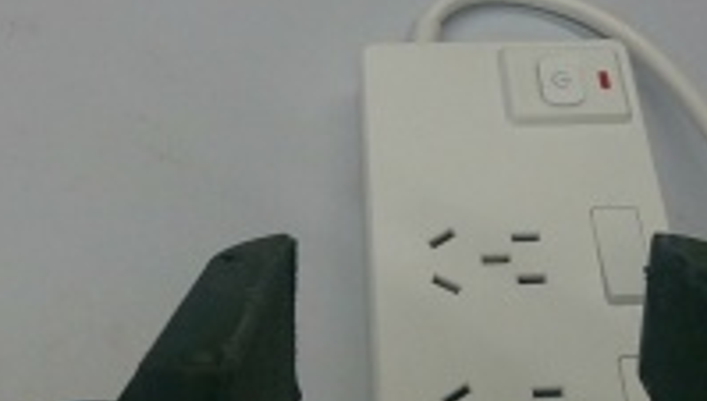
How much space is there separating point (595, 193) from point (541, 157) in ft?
0.061

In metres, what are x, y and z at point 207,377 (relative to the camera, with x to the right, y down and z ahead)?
(-0.013, 0.016, 0.071)

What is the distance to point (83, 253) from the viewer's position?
0.774ft

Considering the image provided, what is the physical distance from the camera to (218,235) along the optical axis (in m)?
0.239

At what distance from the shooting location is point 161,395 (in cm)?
7.1

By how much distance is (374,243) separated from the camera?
8.31 inches

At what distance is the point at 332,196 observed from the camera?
24.5 cm

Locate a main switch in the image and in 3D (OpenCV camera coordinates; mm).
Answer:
(563, 83), at (64, -35, 232)

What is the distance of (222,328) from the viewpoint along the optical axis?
0.078m

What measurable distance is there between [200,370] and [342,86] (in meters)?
0.203

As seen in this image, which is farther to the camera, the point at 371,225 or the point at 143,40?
the point at 143,40

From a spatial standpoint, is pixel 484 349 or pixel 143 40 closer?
pixel 484 349

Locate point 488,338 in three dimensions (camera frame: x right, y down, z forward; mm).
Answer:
(35, 36, 197)

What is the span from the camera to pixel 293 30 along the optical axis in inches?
10.95

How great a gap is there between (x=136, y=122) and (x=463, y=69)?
0.354 ft

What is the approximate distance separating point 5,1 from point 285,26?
0.328 ft

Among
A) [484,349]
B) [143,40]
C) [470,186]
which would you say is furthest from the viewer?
[143,40]

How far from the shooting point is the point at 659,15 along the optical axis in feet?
0.920
